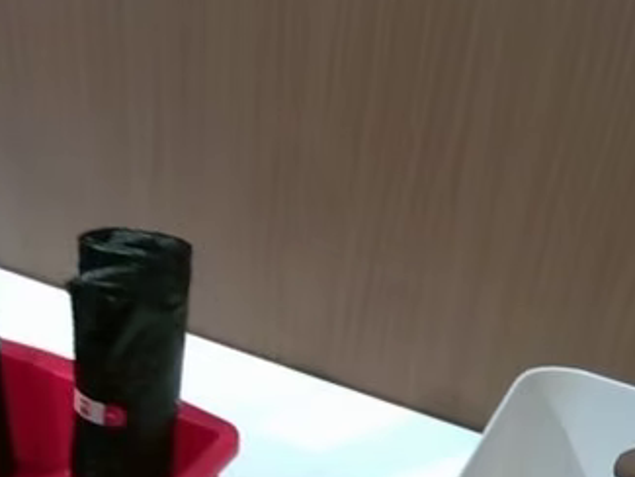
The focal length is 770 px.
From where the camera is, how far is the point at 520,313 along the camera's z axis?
46.4 centimetres

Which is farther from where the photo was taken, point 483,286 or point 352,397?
point 352,397

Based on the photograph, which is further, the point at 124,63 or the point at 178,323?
the point at 124,63

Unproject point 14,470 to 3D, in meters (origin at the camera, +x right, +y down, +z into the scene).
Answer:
(-0.165, 0.127, 0.425)

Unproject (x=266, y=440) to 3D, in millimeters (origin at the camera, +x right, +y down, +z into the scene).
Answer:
(-32, 127, 479)

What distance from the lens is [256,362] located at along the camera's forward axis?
560 mm

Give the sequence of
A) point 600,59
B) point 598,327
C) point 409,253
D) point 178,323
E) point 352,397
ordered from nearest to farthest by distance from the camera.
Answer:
point 178,323
point 600,59
point 598,327
point 409,253
point 352,397

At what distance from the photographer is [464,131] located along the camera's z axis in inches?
17.35

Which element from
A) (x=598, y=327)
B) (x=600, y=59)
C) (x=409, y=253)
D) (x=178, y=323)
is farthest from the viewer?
(x=409, y=253)

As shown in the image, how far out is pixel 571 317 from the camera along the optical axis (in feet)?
1.473

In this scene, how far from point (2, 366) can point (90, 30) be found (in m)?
0.238

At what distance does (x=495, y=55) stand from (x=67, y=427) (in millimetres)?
303

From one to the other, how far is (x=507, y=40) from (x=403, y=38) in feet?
0.193

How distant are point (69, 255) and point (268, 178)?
196 mm

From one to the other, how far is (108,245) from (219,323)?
0.822 feet

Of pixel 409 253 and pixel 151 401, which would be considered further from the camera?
pixel 409 253

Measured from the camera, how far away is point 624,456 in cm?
46.2

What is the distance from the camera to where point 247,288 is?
551mm

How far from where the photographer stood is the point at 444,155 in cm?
45.2

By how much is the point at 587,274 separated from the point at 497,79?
0.122m

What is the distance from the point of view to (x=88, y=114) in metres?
0.558

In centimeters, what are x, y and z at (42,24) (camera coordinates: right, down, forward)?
(-18.0, -14.0, 54.9)

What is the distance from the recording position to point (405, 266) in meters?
0.489
